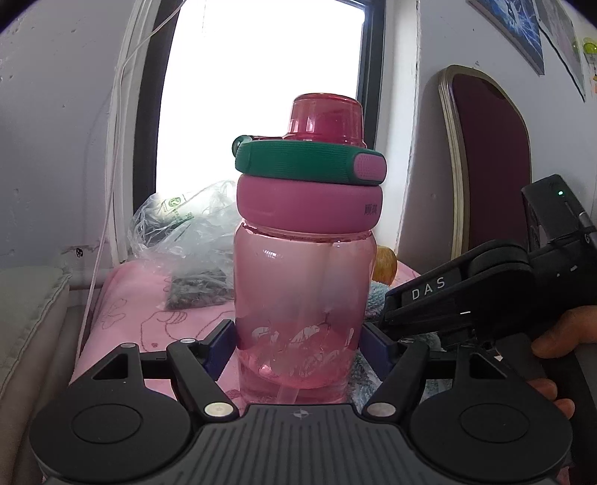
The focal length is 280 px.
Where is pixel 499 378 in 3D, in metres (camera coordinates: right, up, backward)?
(0.061, -0.036, -0.066)

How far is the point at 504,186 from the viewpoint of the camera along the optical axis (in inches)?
20.12

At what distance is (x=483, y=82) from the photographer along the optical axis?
46.9cm

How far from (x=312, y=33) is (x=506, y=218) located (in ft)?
1.963

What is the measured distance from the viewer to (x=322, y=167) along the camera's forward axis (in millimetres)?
93

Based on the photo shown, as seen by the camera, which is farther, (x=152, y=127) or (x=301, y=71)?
(x=301, y=71)

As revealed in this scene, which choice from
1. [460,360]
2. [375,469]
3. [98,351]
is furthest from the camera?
[98,351]

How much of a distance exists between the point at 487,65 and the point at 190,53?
2.391 ft

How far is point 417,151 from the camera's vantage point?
48.5 centimetres

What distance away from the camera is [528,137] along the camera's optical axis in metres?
0.589

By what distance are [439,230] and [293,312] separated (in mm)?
541

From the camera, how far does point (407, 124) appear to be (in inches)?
19.30

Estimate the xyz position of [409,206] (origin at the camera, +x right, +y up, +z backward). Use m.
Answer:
(0.208, 0.108, -0.521)

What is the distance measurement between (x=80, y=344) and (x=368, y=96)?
664mm

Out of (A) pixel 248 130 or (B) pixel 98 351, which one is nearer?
(B) pixel 98 351

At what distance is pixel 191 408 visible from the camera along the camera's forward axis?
0.062 m

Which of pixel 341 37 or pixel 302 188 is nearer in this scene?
pixel 302 188

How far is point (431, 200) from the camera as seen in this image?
20.72 inches

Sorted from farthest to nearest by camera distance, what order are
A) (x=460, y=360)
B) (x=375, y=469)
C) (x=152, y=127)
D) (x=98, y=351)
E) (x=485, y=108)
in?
(x=485, y=108)
(x=152, y=127)
(x=98, y=351)
(x=460, y=360)
(x=375, y=469)

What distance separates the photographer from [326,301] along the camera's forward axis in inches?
4.31

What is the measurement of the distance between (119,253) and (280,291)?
40.9 centimetres

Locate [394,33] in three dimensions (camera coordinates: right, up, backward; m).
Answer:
(0.208, 0.528, -0.463)

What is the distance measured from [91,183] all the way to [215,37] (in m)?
0.367
